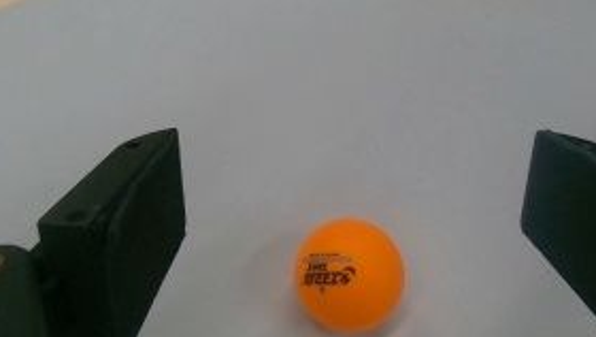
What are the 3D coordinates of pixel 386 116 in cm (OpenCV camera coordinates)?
(4.7, -2.8, 24.5)

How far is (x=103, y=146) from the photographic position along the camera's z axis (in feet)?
0.72

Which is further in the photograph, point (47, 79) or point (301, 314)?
point (47, 79)

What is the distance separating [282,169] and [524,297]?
0.390ft

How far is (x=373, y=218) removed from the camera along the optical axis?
0.21m

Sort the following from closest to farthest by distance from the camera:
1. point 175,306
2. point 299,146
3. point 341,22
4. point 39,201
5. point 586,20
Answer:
point 175,306 → point 39,201 → point 299,146 → point 341,22 → point 586,20

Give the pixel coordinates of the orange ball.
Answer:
(350, 274)

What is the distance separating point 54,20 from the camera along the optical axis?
267 mm

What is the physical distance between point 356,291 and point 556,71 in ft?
0.70

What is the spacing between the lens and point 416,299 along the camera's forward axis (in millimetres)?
189

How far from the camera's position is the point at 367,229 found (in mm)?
164

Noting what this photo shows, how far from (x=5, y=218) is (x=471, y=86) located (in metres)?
0.24

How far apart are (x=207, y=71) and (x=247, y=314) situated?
135 millimetres

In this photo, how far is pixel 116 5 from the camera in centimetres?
27.9

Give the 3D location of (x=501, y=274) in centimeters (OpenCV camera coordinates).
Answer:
(8.8, 4.5, 19.9)

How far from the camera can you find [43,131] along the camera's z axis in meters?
0.22

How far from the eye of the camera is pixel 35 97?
232 millimetres

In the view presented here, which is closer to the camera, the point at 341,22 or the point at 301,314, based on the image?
the point at 301,314
